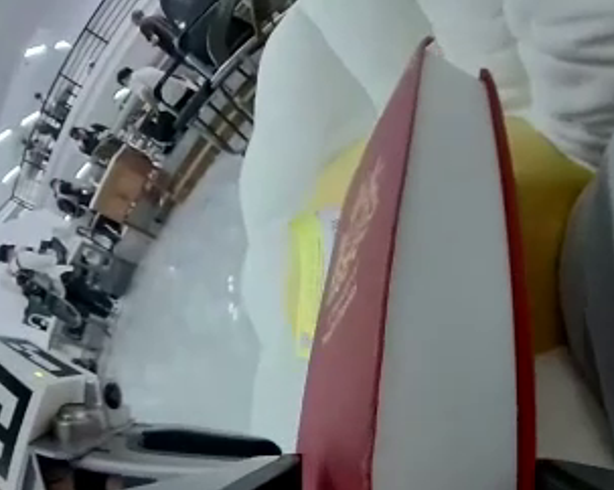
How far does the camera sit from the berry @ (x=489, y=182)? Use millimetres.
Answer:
I'd need a view that shows the berry, and this one doesn't.
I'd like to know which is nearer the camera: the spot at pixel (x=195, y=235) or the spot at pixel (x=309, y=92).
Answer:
the spot at pixel (x=309, y=92)
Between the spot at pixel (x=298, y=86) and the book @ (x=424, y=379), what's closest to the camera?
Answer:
the book @ (x=424, y=379)
